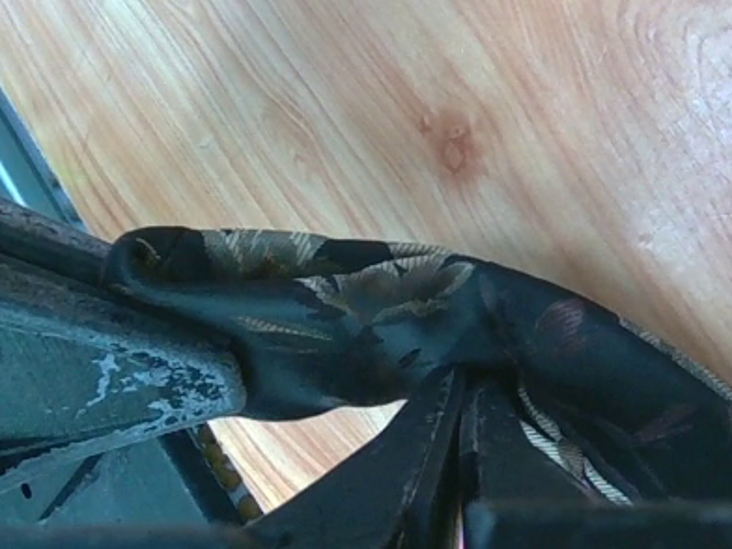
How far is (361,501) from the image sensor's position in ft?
0.288

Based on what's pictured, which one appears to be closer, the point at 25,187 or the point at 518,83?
the point at 518,83

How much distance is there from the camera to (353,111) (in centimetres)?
17.8

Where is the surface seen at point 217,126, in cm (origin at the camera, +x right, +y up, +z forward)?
(-3.5, 3.7, 20.8)

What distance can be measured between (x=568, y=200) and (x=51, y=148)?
6.81 inches

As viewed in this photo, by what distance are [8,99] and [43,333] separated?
177mm

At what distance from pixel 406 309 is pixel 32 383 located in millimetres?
56

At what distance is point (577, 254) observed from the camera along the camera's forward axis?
0.148m

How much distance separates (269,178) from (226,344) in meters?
0.078

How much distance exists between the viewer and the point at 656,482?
0.128 metres

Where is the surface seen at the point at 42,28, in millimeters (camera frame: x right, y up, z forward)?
(-92, 71, 249)

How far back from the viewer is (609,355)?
0.431ft

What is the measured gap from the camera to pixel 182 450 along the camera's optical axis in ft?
0.816

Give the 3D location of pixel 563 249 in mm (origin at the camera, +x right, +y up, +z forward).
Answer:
(38, 5, 150)

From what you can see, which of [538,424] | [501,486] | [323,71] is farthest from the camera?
[323,71]

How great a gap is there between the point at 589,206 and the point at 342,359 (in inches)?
2.11

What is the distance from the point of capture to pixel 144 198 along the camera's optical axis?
233 millimetres

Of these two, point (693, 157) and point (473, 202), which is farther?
point (473, 202)

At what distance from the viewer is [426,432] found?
0.112 m

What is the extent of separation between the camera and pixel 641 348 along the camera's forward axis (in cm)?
13.1

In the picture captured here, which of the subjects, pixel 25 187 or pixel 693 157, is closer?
pixel 693 157

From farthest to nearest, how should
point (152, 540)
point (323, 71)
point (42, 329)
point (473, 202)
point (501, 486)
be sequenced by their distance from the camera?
point (323, 71) > point (473, 202) > point (42, 329) > point (501, 486) > point (152, 540)

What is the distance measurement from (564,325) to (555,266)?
20mm
